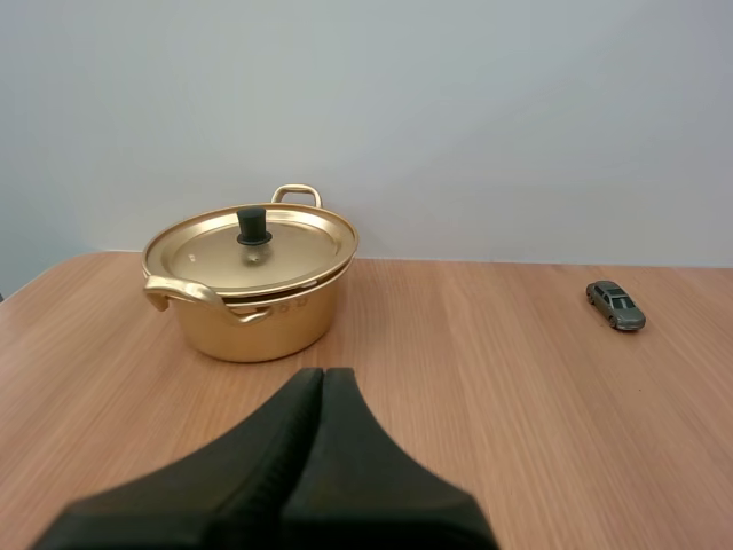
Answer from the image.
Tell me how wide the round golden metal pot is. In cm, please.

14.5cm.

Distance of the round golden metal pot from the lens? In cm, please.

32.1cm.

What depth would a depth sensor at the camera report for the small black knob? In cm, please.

34.6cm.

